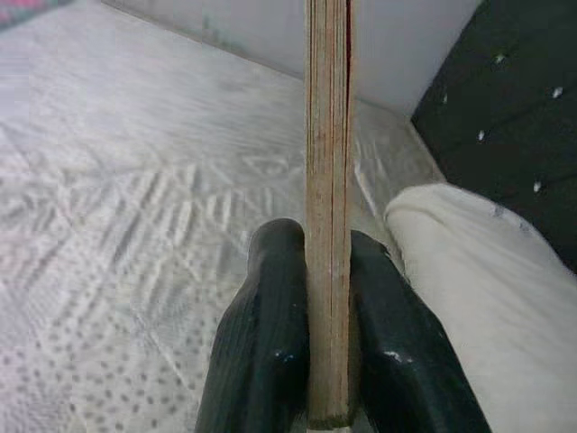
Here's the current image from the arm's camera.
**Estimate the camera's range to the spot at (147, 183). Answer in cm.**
The depth is 64.3 centimeters.

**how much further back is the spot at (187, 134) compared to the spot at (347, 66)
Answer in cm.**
That's about 73.0 centimeters.

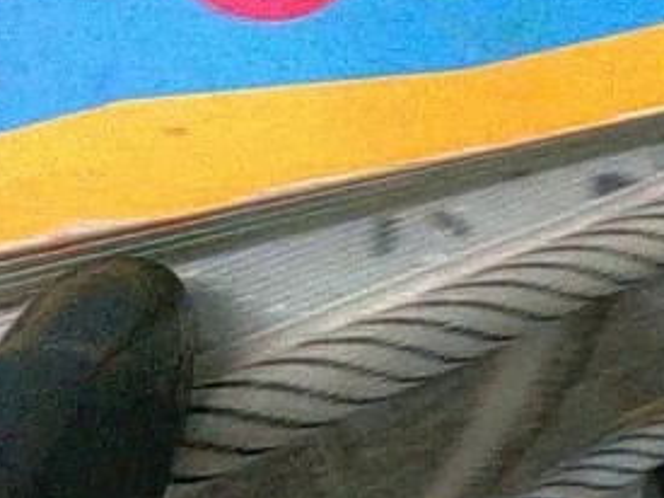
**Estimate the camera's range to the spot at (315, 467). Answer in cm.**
The depth is 11.6 centimeters.

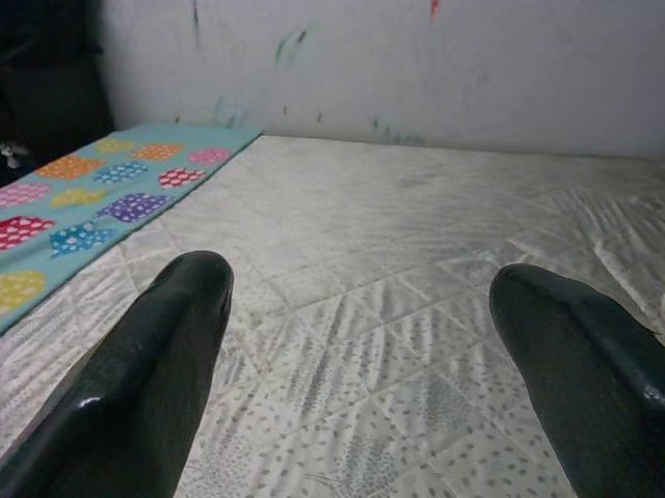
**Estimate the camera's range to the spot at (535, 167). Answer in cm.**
The depth is 117.3 centimeters.

